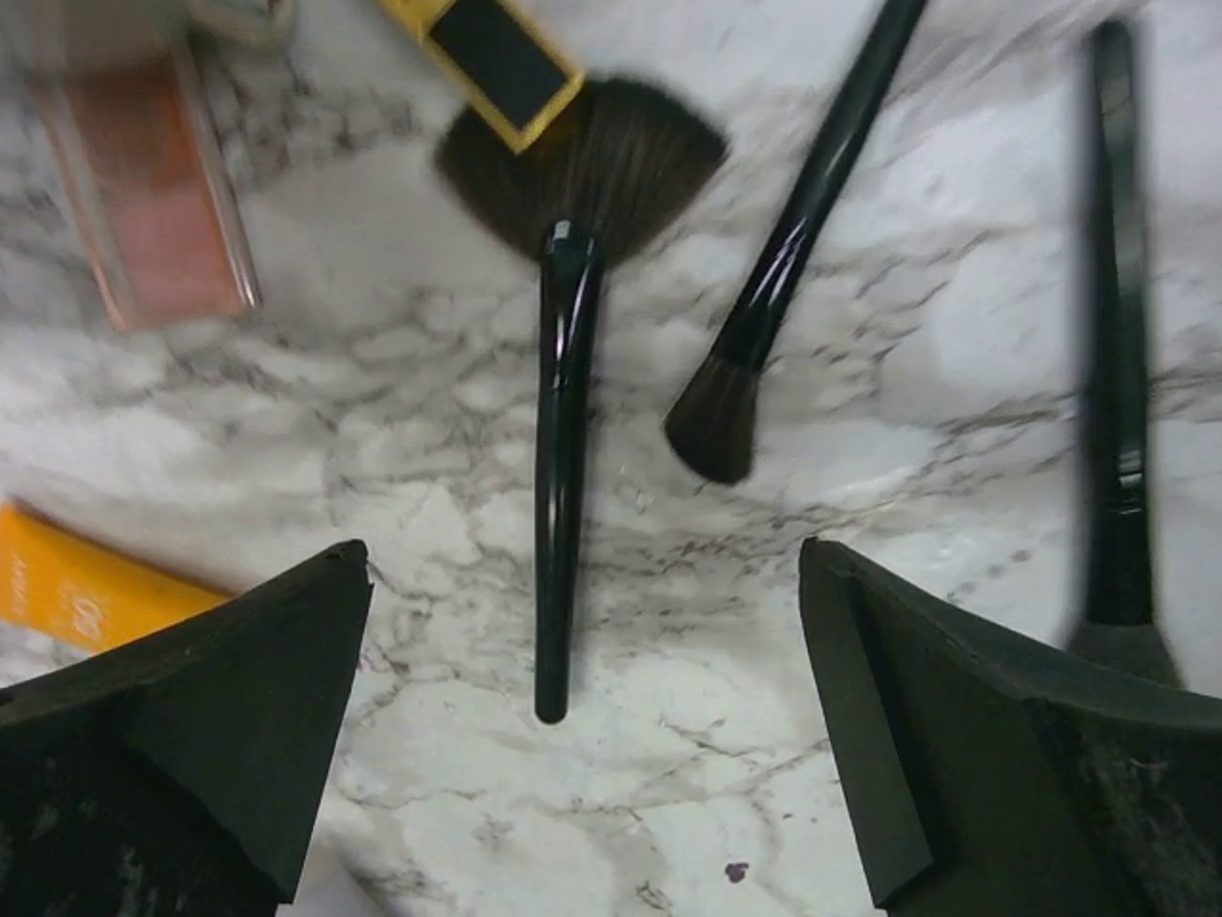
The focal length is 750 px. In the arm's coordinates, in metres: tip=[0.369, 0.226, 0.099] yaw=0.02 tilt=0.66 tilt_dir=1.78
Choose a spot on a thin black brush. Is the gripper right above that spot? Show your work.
Thin black brush: pixel (711, 421)
Going straight down, the gripper lands at: (637, 470)
Gap right in the image ≈ 0.022 m
Gap up in the image ≈ 0.017 m
Image right, in the arm's axes = (cos(yaw), sin(yaw)) = (cos(0.02), sin(0.02)) = (1.000, 0.020)
Image up, in the arm's axes = (-sin(yaw), cos(yaw)) = (-0.020, 1.000)
Move = gap right × image right + gap up × image up = 0.022 × (1.000, 0.020) + 0.017 × (-0.020, 1.000) = (0.022, 0.017) m
Goal = tip + move = (0.369, 0.226) + (0.022, 0.017) = (0.391, 0.243) m
Distance to move = √(0.022² + 0.017²) = 0.028 m
Lined up (within 0.02 m)? 0.028 ≥ 0.02, so no
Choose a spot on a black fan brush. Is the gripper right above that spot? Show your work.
Black fan brush: pixel (579, 205)
Going straight down, the gripper lands at: (637, 470)
Gap right in the image ≈ -0.013 m
Gap up in the image ≈ 0.074 m
Image right, in the arm's axes = (cos(yaw), sin(yaw)) = (cos(0.02), sin(0.02)) = (1.000, 0.020)
Image up, in the arm's axes = (-sin(yaw), cos(yaw)) = (-0.020, 1.000)
Move = gap right × image right + gap up × image up = -0.013 × (1.000, 0.020) + 0.074 × (-0.020, 1.000) = (-0.014, 0.074) m
Goal = tip + move = (0.369, 0.226) + (-0.014, 0.074) = (0.355, 0.300) m
Distance to move = √((-0.014)² + 0.074²) = 0.075 m
Lined up (within 0.02 m)? 0.075 ≥ 0.02, so no
